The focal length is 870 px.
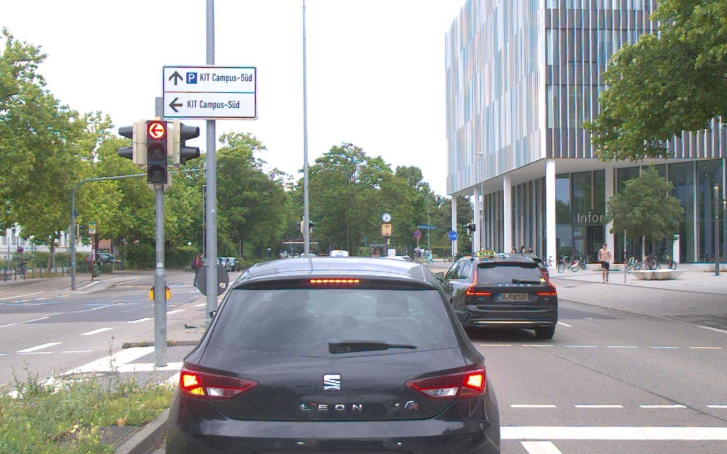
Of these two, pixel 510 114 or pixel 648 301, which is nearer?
pixel 648 301

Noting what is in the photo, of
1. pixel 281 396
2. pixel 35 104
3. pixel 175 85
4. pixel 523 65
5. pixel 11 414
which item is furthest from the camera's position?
pixel 523 65

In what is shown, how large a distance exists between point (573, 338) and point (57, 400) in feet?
34.1

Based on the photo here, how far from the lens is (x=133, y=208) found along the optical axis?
71727 millimetres

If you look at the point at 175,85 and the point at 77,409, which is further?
the point at 175,85

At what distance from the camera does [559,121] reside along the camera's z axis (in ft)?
217

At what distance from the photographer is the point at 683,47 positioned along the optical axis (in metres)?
20.8

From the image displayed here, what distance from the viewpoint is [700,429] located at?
744cm

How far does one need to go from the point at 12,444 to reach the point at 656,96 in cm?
1835

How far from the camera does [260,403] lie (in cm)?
402

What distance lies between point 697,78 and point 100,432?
21.1 meters

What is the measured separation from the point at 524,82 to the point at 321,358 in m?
69.5

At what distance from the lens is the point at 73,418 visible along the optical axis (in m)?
7.04

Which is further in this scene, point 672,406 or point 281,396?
point 672,406

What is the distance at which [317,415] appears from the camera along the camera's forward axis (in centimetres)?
398

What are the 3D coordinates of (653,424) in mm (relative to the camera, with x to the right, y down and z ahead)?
(2560, 1660, 7605)

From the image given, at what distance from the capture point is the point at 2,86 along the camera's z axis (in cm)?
4446

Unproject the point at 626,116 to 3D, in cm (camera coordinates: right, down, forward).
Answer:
(672, -270, 2218)

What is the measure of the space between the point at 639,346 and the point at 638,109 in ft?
28.5

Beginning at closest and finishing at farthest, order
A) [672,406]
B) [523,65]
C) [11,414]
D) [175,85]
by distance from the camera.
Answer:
[11,414]
[672,406]
[175,85]
[523,65]

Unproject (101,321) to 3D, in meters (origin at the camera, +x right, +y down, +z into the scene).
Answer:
(-6.55, 2.25, 21.81)

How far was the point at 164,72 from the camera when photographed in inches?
633

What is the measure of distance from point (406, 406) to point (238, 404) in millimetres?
784
